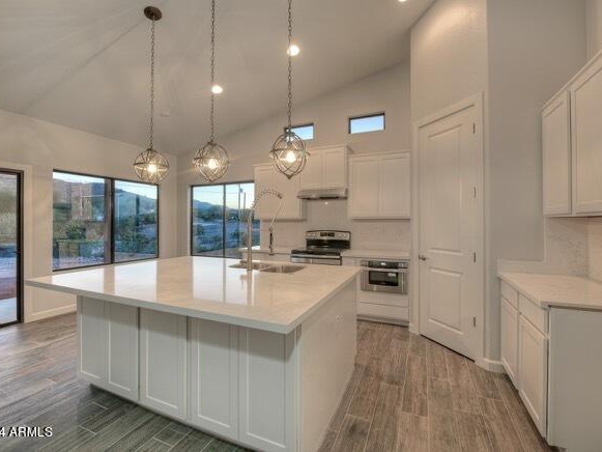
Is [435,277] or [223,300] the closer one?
[223,300]

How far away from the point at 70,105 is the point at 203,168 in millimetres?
2518

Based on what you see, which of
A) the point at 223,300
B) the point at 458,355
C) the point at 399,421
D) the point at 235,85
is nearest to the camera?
the point at 223,300

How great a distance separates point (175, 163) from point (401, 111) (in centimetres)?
448

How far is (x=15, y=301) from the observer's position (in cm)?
383

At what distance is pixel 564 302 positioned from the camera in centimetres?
163

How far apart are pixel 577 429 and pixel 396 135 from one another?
3.77 meters

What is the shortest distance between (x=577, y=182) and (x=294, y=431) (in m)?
2.40

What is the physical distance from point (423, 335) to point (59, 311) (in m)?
4.96

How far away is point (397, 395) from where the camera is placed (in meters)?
2.22

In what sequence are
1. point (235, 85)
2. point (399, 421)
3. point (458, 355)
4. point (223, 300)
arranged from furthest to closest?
point (235, 85) > point (458, 355) > point (399, 421) > point (223, 300)

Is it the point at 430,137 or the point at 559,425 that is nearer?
the point at 559,425

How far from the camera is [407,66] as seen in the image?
4.28 m

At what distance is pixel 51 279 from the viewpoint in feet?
6.69

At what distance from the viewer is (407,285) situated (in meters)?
3.65

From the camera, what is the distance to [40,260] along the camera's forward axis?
12.9ft

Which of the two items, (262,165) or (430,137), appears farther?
(262,165)

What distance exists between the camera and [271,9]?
300 centimetres

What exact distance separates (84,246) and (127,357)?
137 inches

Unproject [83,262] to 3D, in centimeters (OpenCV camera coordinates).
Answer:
(-346, 58, 459)

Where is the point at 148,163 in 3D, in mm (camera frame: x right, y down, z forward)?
(-1491, -615, 2821)

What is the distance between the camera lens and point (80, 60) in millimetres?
3139

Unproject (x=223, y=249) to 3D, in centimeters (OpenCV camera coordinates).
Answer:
(-158, 47, 584)
